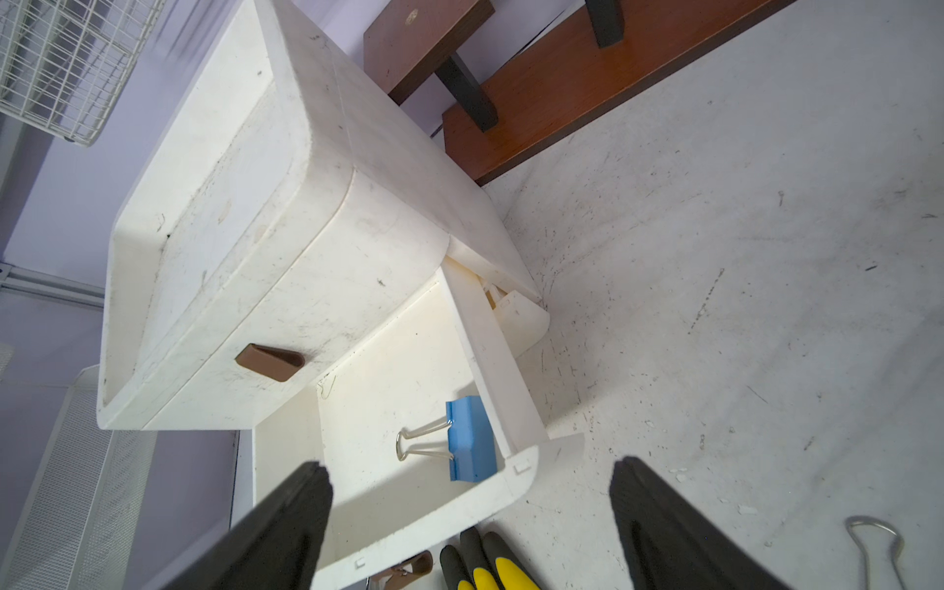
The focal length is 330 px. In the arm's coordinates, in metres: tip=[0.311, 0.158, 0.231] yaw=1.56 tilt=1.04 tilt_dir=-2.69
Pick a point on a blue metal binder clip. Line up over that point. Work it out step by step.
Blue metal binder clip: pixel (473, 465)
Where the gripper would land: (639, 459)
Offset right in the picture ≈ -0.082 m
Offset up in the picture ≈ -0.004 m
Picture right, in the arm's axes = (cos(yaw), sin(yaw)) = (cos(1.56), sin(1.56)) = (0.011, 1.000)
Picture up, in the arm's axes = (-sin(yaw), cos(yaw)) = (-1.000, 0.011)
Move = offset right × picture right + offset up × picture up = -0.082 × (0.011, 1.000) + (-0.004) × (-1.000, 0.011) = (0.003, -0.082) m
Target = tip + move = (0.311, 0.158) + (0.003, -0.082) = (0.314, 0.076) m
Length of the move = √(0.003² + (-0.082)²) = 0.082 m
Lined up before the move (within 0.02 m)? 0.082 ≥ 0.02, so no
